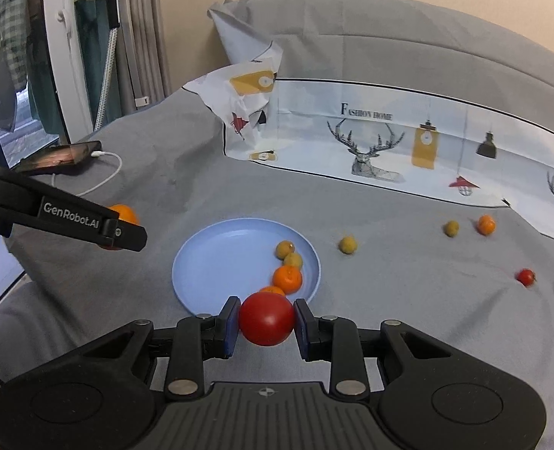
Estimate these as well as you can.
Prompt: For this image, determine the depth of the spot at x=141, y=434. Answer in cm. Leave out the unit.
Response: 3.7

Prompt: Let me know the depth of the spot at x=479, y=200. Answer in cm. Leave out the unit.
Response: 50.2

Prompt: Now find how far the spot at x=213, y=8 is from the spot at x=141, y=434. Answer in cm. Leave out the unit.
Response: 89.1

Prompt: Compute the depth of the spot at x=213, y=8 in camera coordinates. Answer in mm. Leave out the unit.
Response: 622

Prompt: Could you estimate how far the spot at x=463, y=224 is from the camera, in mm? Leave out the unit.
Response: 462

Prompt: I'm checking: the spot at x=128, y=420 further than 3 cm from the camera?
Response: Yes

